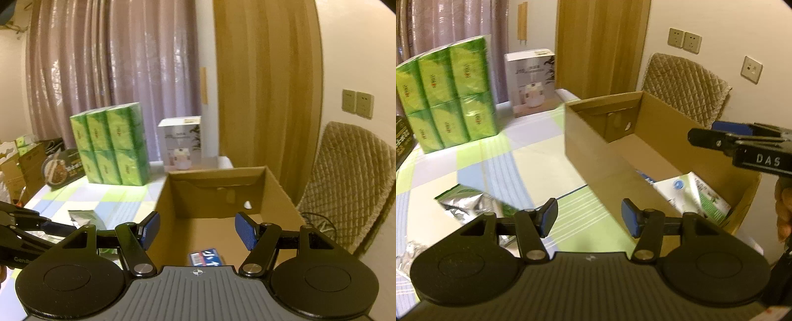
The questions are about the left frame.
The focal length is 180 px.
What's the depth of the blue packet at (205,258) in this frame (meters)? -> 0.291 m
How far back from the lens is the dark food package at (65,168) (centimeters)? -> 58.8 cm
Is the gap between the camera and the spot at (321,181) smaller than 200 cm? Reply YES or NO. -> YES
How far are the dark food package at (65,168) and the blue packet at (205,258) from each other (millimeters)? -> 630 mm
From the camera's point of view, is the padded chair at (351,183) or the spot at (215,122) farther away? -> the spot at (215,122)
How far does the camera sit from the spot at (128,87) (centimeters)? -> 134.3 cm
